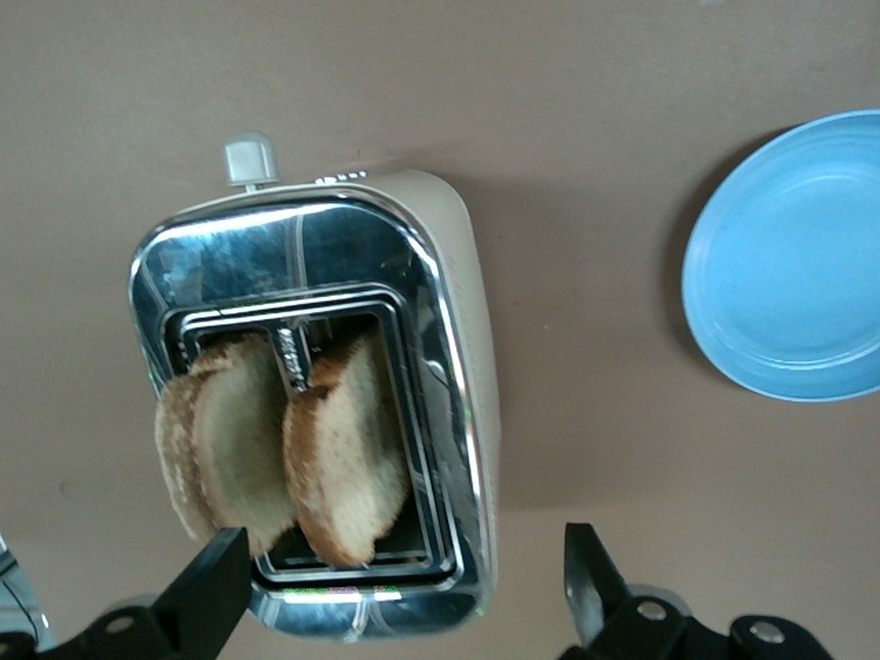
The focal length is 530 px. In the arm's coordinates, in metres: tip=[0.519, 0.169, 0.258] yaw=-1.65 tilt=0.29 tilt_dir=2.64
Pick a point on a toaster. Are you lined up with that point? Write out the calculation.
Toaster: pixel (461, 413)
Spot straight below the gripper: (444, 405)
Offset right in the picture: about 0.007 m
Offset up in the picture: about -0.005 m
Picture right, in the arm's axes = (cos(yaw), sin(yaw)) = (cos(-1.65), sin(-1.65)) = (-0.079, -0.997)
Picture up, in the arm's axes = (-sin(yaw), cos(yaw)) = (0.997, -0.079)
Move = offset right * picture right + offset up * picture up = 0.007 * (-0.079, -0.997) + (-0.005) * (0.997, -0.079) = (-0.006, -0.007) m
Goal = tip + move = (0.519, 0.169) + (-0.006, -0.007) = (0.513, 0.162) m
Distance to move = sqrt((-0.006)^2 + (-0.007)^2) = 0.009 m
Lined up (within 0.02 m)? 0.009 < 0.02, so yes
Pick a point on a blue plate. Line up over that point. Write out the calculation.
Blue plate: pixel (791, 261)
Spot straight below the gripper: (444, 405)
Offset right in the picture: about 0.225 m
Offset up in the picture: about 0.030 m
Picture right, in the arm's axes = (cos(yaw), sin(yaw)) = (cos(-1.65), sin(-1.65)) = (-0.079, -0.997)
Picture up, in the arm's axes = (-sin(yaw), cos(yaw)) = (0.997, -0.079)
Move = offset right * picture right + offset up * picture up = 0.225 * (-0.079, -0.997) + 0.030 * (0.997, -0.079) = (0.012, -0.227) m
Goal = tip + move = (0.519, 0.169) + (0.012, -0.227) = (0.531, -0.058) m
Distance to move = sqrt(0.012^2 + (-0.227)^2) = 0.227 m
Already lined up (within 0.02 m)? 0.227 >= 0.02, so no
